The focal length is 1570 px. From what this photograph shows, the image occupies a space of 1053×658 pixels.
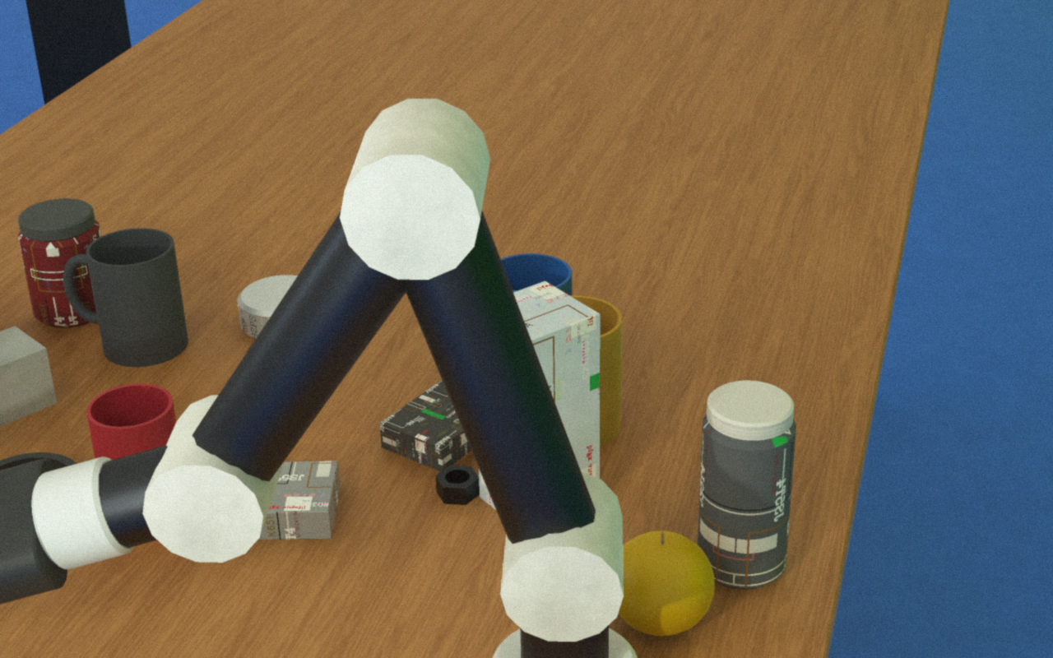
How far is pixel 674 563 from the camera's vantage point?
1.11 meters

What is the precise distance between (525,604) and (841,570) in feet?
1.07

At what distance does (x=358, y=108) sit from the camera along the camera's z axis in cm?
207.6

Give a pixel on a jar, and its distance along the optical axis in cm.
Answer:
[50, 254], 152.3 cm

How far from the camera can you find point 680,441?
1369 millimetres

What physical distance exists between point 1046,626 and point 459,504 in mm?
1450

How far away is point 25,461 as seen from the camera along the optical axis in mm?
1325

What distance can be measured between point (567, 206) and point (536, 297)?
58.4 cm

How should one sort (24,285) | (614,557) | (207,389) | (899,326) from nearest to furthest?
(614,557) → (207,389) → (24,285) → (899,326)

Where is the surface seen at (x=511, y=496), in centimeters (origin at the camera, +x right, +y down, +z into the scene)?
(-0.9, 10.4, 97.2)

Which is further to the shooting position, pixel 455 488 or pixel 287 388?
pixel 455 488

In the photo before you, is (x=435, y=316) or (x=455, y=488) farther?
(x=455, y=488)

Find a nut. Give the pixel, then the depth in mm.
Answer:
[457, 484], 1289 mm

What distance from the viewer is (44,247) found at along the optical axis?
4.990 ft

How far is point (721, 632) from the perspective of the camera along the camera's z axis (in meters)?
1.15

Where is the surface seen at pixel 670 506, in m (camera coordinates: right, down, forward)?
(0.119, 0.146, 1.286)

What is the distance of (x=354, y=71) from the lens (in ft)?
7.23

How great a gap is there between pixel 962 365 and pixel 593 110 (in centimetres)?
135.3

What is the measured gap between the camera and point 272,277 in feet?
5.18
